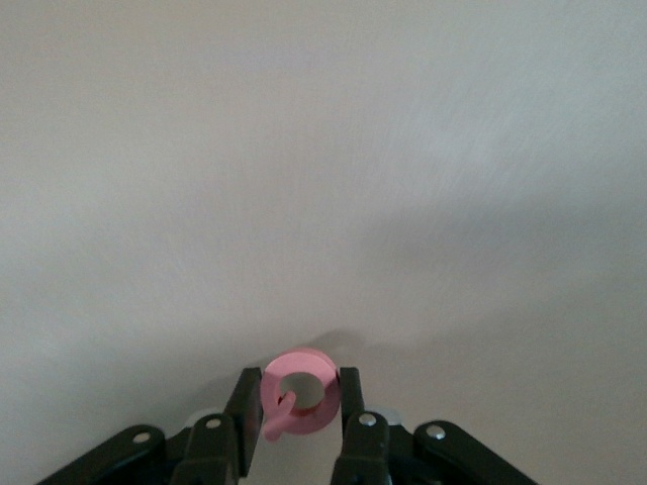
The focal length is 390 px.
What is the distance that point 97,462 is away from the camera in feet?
0.32

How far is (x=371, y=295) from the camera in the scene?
0.20 meters

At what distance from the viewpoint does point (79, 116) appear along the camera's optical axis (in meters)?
0.20

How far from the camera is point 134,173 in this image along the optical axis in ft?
0.67

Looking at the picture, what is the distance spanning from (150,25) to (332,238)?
0.15m

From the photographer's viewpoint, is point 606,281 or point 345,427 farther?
point 606,281

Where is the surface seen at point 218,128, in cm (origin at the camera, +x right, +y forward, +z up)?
(-5.5, 20.2, 6.0)

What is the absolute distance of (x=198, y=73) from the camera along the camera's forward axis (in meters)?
0.20

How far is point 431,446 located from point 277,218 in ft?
0.42

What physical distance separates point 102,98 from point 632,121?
27.5 cm

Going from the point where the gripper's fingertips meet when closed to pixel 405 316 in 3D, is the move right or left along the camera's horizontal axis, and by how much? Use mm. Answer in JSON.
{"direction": "right", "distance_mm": 51}

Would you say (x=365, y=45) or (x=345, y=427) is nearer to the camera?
(x=345, y=427)

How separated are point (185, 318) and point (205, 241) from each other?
0.04 m

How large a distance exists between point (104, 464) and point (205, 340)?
0.343ft

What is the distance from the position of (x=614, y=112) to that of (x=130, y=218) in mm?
255

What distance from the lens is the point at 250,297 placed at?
0.657ft

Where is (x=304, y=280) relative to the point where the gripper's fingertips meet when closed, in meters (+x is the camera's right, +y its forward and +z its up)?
(0.000, 0.036, 0.041)

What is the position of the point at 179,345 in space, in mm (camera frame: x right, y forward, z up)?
(-76, 201, -52)

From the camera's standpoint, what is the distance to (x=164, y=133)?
0.664 ft

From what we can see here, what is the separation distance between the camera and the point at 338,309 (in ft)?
0.65

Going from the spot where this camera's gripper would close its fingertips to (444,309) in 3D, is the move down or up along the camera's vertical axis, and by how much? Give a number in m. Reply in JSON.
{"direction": "up", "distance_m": 0.026}

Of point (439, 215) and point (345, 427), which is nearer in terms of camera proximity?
point (345, 427)

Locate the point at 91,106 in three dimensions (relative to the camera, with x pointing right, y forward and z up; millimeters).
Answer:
(-123, 203, 72)

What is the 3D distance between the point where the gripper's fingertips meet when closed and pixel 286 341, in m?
0.04

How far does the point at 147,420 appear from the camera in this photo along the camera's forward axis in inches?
7.92
